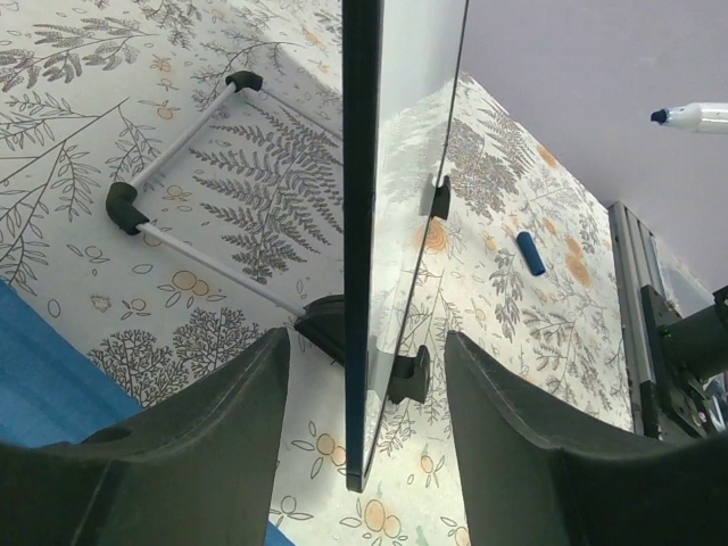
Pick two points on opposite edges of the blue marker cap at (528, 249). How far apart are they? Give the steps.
Physical span ≈ 4.5 cm
Edges: (521, 232), (539, 275)
Span in pixels = √((539 − 521)² + (275 − 232)²) = 47 px
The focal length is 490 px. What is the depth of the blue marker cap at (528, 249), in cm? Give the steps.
Depth = focal length × physical span / span in pixels = 490 × 4.5 / 47 = 46.9 cm
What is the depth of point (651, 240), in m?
0.735
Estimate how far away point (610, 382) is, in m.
0.420
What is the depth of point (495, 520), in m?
0.089
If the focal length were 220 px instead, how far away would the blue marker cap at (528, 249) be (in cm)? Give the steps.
Depth = focal length × physical span / span in pixels = 220 × 4.5 / 47 = 21.1 cm
